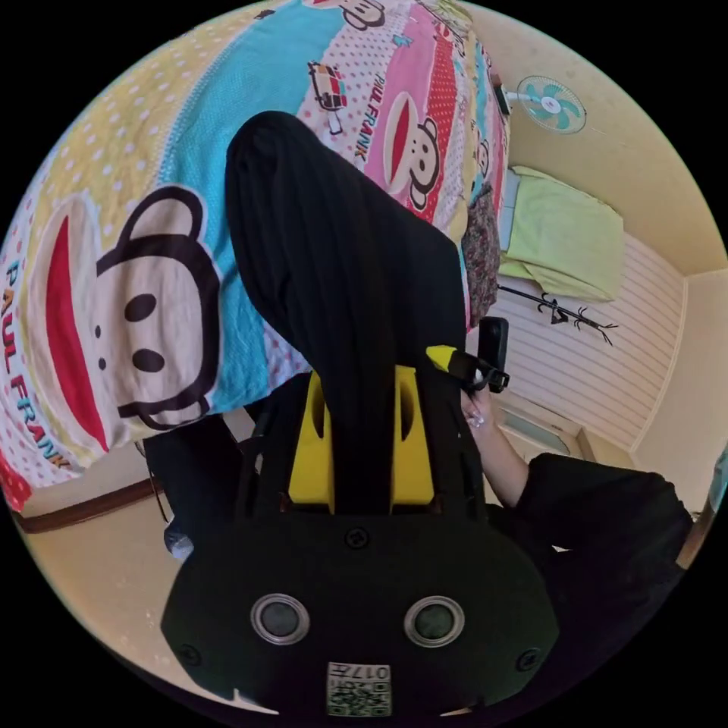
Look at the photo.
What's the camera's distance to the point at (253, 315)?
A. 5.9 in
B. 12.4 in
C. 2.8 in
D. 26.1 in
A.

What's the camera's distance to the point at (537, 233)?
A. 85.4 in
B. 42.7 in
B.

What's the camera's distance to the point at (196, 287)?
A. 2.2 in
B. 4.0 in
B.

